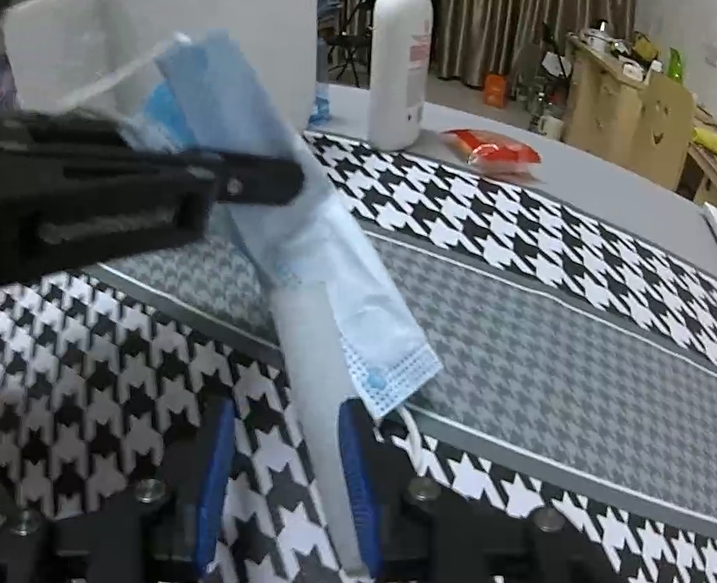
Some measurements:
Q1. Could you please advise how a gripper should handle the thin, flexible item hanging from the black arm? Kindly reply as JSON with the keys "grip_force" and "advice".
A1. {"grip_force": "gentle", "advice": "Pinch the folded fabric lightly, avoid snagging the ear loops, and move slowly so it does not tear or slip."}

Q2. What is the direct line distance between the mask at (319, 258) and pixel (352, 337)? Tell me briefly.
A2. Around 3.4cm.

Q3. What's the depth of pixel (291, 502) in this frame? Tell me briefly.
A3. 13.6cm, roughly.

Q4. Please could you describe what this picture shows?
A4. A black gripper arm holds a light blue disposable face mask above a table with a black, white and grey houndstooth covering, with a white bottle and a red packet behind it.

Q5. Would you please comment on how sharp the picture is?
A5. The picture is rather soft, with the black arm and gripper parts in the foreground noticeably blurred.

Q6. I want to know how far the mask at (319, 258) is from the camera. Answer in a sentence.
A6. That's 16.8cm.

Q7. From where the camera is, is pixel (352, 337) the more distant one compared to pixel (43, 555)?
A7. Yep

